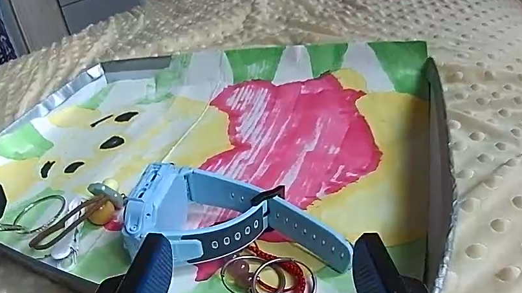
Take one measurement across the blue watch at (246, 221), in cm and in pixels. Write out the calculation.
Physical size ≈ 9.9 cm
Edge pixels: (124, 207), (338, 232)
Apparent size = √((338 − 124)² + (232 − 207)²) = 215 px
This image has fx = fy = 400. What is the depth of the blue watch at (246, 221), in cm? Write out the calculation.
Depth = focal length × physical size ÷ apparent size = 400 × 9.9 ÷ 215 = 18.4 cm
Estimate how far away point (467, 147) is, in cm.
23.1
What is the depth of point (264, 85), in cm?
34.4
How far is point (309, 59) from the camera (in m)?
0.335
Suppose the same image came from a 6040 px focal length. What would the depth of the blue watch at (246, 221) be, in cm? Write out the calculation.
Depth = focal length × physical size ÷ apparent size = 6040 × 9.9 ÷ 215 = 278.1 cm
